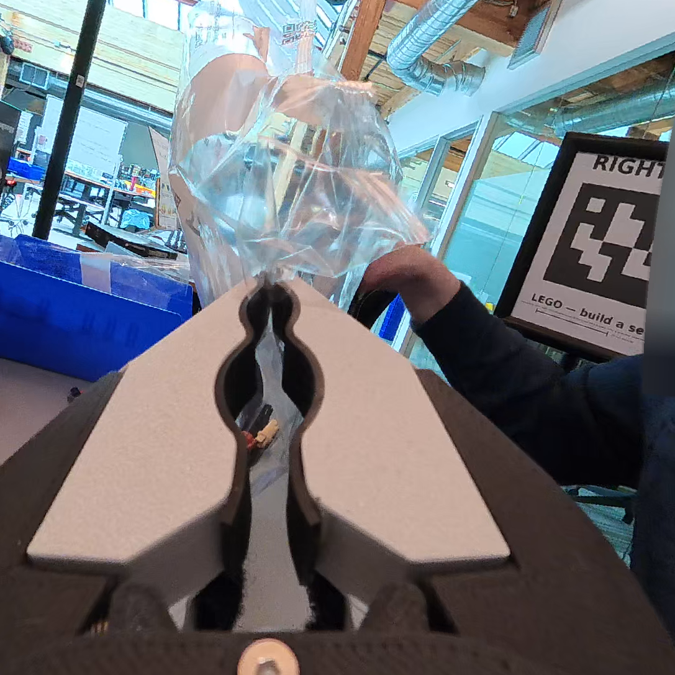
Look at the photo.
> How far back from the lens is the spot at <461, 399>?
roughly 9.2 centimetres
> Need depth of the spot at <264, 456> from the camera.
roughly 17.1 centimetres
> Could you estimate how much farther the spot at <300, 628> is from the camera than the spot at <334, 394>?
roughly 21.1 centimetres
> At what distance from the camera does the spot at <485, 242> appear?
roughly 389.4 centimetres
